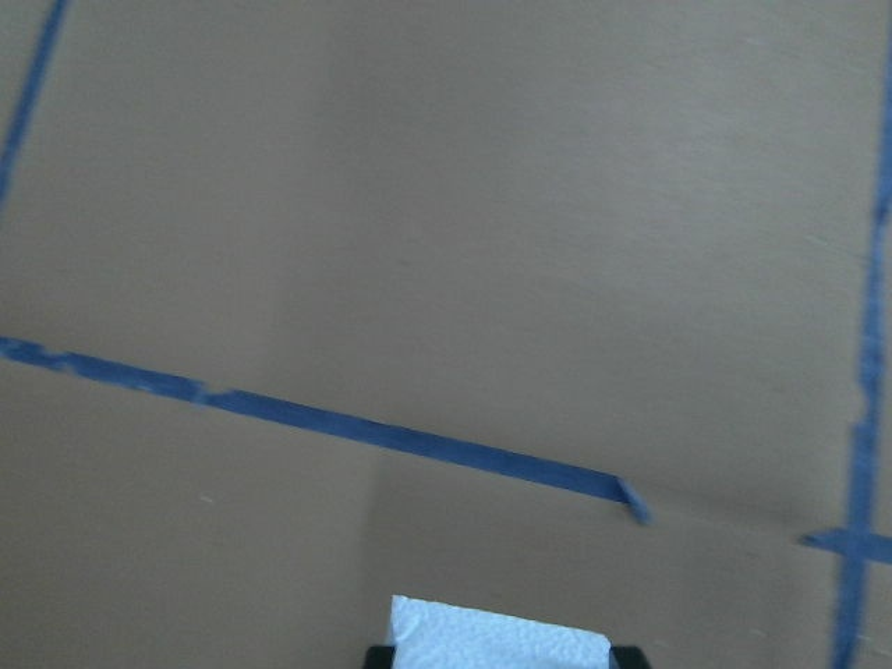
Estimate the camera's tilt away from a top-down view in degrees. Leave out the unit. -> 12
